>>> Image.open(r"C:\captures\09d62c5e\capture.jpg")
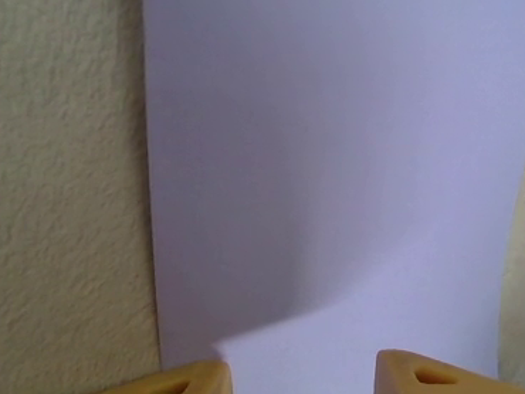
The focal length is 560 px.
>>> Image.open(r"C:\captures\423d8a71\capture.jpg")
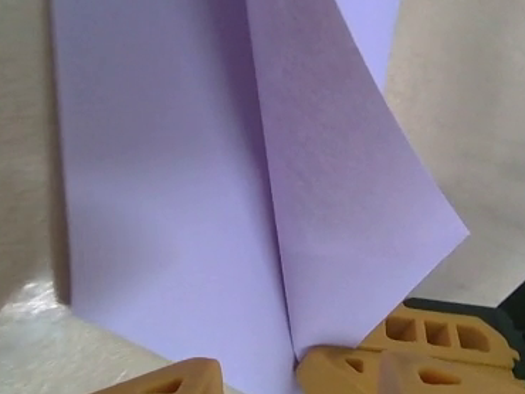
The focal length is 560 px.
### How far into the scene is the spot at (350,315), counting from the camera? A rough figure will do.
6 inches.

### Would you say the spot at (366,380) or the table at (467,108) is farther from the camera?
The table at (467,108).

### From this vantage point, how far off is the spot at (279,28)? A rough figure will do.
4 inches.

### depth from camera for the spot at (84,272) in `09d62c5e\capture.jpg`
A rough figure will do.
3 inches.

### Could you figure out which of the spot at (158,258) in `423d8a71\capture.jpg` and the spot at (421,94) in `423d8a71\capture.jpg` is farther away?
The spot at (421,94) in `423d8a71\capture.jpg`.

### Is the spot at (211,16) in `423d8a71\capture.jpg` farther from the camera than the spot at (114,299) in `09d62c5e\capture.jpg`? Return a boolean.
True

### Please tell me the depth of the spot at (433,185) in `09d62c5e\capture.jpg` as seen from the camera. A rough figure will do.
4 inches.

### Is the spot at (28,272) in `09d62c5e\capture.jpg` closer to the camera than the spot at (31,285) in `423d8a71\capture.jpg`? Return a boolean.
True

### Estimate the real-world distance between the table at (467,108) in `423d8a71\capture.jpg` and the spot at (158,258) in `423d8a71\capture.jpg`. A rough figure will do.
6 inches.

